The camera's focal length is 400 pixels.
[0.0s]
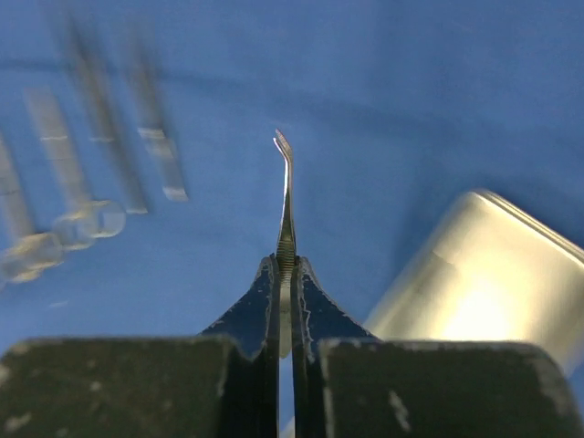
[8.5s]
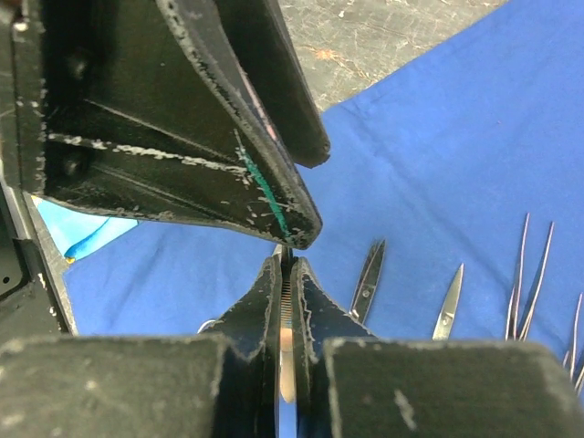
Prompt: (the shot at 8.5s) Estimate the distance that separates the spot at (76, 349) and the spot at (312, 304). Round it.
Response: 7 cm

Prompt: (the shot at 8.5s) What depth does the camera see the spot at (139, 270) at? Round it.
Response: 33 cm

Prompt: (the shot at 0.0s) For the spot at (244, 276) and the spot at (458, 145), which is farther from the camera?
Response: the spot at (244, 276)

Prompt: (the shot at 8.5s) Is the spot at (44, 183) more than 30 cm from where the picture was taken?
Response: nope

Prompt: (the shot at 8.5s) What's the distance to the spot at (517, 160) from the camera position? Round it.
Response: 34 cm

